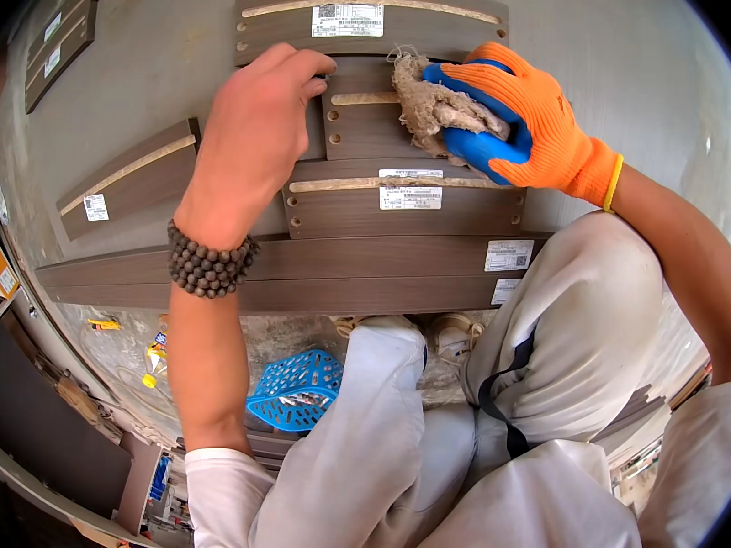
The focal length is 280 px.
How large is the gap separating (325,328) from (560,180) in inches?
19.95

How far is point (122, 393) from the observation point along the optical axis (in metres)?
0.904

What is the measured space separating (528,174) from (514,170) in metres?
0.013

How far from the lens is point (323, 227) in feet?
0.927

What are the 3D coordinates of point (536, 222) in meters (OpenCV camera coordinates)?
(0.192, -0.058, 0.270)

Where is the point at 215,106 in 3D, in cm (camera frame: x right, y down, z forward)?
(-9.9, -11.3, 14.4)

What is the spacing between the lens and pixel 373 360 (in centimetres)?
33.3

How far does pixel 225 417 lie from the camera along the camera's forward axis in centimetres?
23.7

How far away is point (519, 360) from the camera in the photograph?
8.90 inches

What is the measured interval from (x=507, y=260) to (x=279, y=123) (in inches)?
10.86

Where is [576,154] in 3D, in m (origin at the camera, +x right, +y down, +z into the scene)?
(0.175, -0.100, 0.168)

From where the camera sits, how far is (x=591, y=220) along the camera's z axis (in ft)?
0.585

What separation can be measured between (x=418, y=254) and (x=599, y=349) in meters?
0.206

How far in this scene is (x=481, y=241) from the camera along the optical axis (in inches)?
11.33

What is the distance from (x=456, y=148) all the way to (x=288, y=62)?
0.426 feet

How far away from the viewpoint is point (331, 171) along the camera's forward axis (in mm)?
253

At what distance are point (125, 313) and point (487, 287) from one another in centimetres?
89.0

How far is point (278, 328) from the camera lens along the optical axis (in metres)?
0.584
